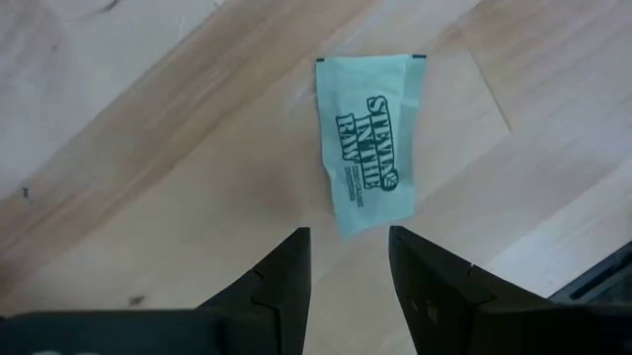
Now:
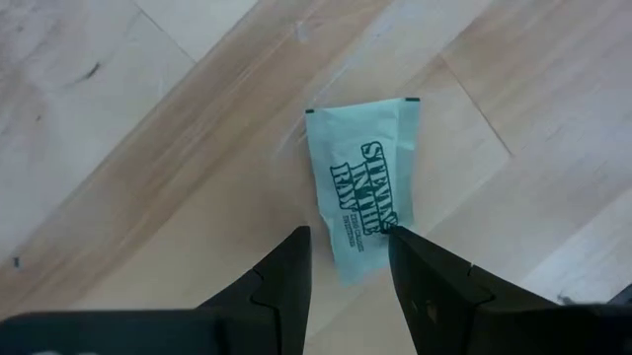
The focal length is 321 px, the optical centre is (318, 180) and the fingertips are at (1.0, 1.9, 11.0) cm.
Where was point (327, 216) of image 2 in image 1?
[330, 166]
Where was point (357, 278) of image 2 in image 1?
[356, 233]
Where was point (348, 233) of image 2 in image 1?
[348, 185]
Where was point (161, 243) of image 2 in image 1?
[168, 186]
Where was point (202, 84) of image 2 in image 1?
[224, 28]
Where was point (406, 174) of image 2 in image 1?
[409, 131]
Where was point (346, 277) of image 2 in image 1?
[345, 231]
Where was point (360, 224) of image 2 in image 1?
[361, 177]
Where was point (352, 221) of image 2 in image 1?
[353, 173]
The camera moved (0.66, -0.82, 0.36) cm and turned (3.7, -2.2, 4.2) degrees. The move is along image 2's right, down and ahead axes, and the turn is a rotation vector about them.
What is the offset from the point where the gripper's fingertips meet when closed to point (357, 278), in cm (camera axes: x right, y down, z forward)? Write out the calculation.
Same point in image 1: (356, 233)
Lens distortion: small
Without the rotation = (356, 233) rotated by (-3.7, 2.2, -4.2) degrees = (374, 251)
Shift in y = 251 - 278 = -27 px
Pixels from centre = 251 - 180 = 71 px
Depth = (focal length · move down - pixels from centre · move ahead) / shift = (321 · (-0.82) - 71 · 0.36) / (-27) = (-263.22 - 25.56) / (-27) = -288.78 / (-27) = 10.7 cm
Right of the camera = (x - centre x) · depth / focal length = (357 - 318) · 10.7 / 321 = 1.3 cm
Down from the camera = (y - centre y) · depth / focal length = (278 - 180) · 10.7 / 321 = 3.3 cm
From the fingertips = (right, down, depth) - fingertips = (1.3, 3.3, 10.7) - (1.0, 1.9, 11.0) = (0.3, 1.4, -0.3) cm
If I closed now, would that point be between the fingertips? maybe
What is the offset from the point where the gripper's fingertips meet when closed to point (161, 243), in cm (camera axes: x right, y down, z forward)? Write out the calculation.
Same point in image 1: (168, 186)
Lens distortion: small
Without the rotation = (168, 186) rotated by (-3.7, 2.2, -4.2) degrees = (184, 217)
Shift in y = 217 - 243 = -26 px
Pixels from centre = 217 - 180 = 37 px
Depth = (focal length · move down - pixels from centre · move ahead) / shift = (321 · (-0.82) - 37 · 0.36) / (-26) = (-263.22 - 13.32) / (-26) = -276.54 / (-26) = 10.6 cm
Right of the camera = (x - centre x) · depth / focal length = (161 - 318) · 10.6 / 321 = -5.2 cm
Down from the camera = (y - centre y) · depth / focal length = (243 - 180) · 10.6 / 321 = 2.1 cm
From the fingertips = (right, down, depth) - fingertips = (-5.2, 2.1, 10.6) - (1.0, 1.9, 11.0) = (-6.2, 0.2, -0.4) cm
If I closed now, would that point be between the fingertips? no
